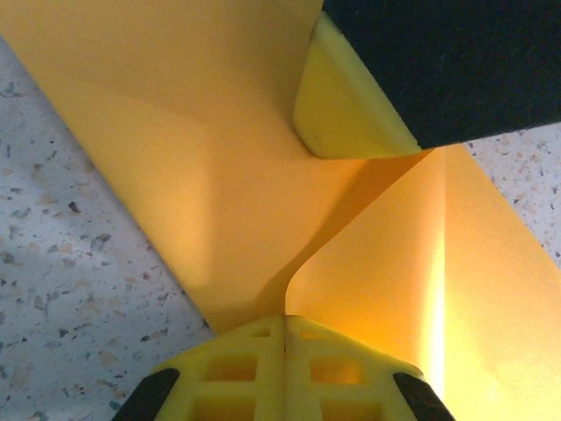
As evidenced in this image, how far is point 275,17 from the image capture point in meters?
0.112

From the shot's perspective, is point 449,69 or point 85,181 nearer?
point 449,69

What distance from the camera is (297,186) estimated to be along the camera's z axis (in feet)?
0.339

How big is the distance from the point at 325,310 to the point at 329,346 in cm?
2.3

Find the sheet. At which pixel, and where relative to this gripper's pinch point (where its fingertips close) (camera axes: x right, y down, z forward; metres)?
[202,158], offset (-0.024, -0.049, 0.007)

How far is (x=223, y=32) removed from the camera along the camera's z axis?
0.355ft

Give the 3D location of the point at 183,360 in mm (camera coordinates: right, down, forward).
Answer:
(-19, 30, 68)

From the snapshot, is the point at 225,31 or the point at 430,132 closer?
the point at 430,132

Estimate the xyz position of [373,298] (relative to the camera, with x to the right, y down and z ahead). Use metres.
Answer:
(0.027, 0.026, 0.099)

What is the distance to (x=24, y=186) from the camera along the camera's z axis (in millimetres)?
92

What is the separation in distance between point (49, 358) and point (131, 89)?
0.076 m

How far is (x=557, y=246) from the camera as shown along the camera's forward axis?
0.376 feet

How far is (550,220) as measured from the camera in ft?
0.380

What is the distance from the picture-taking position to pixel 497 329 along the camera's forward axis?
0.106 metres

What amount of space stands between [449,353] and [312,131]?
78 millimetres

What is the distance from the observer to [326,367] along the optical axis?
0.072m

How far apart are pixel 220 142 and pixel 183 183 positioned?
0.65 inches
